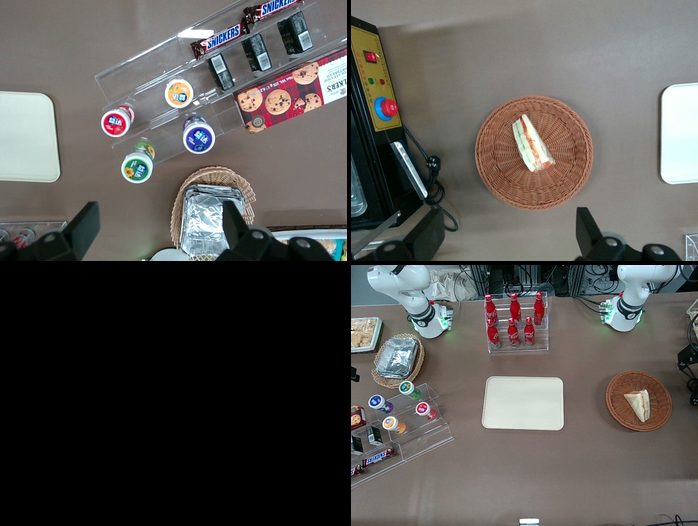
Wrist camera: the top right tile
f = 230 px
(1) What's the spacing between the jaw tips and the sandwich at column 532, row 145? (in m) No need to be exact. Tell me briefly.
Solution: Something like 0.35 metres.
